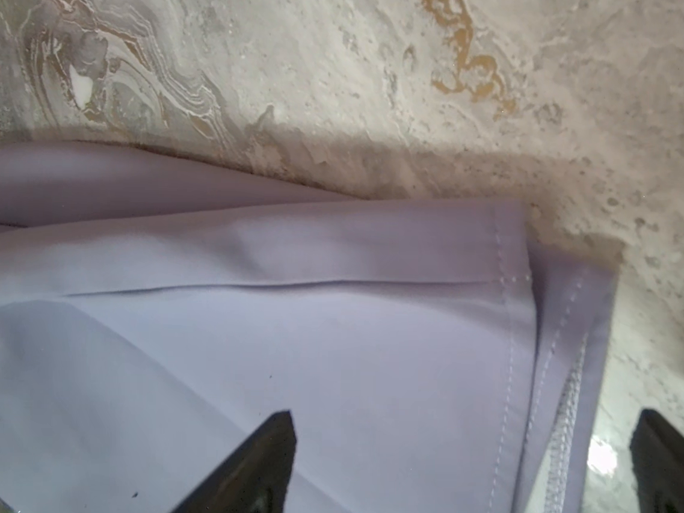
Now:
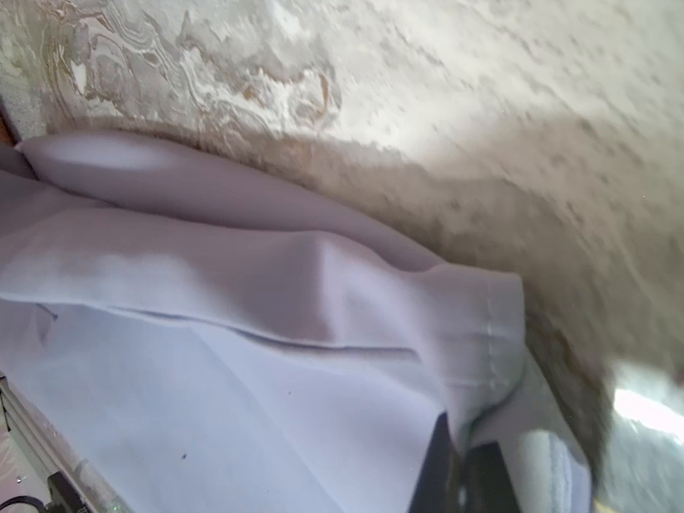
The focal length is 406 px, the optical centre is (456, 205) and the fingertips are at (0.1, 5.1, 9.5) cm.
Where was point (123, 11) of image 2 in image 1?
[170, 56]
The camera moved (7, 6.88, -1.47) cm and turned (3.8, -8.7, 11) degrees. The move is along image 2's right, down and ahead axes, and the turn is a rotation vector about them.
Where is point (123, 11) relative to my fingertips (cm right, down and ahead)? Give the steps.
In image 1: (170, 56)
Lens distortion: small
Without the rotation = (170, 56) rotated by (-3.8, 8.7, -11) degrees = (240, 143)
Shift in y = 143 - 11 = 132 px
Pixels from centre = 143 - 205 = -62 px
Depth = (focal length * move down - pixels from centre * move ahead) / shift = (406 * 6.88 - (-62) * (-1.47)) / 132 = (2793.28 - 91.14) / 132 = 2702.14 / 132 = 20.5 cm
Right of the camera: about -16.9 cm
Down from the camera: about -9.2 cm
Offset = (right, down, depth) - fingertips = (-16.9, -9.2, 20.5) - (0.1, 5.1, 9.5) = (-17.0, -14.3, 11.0) cm
Between the fingers? no
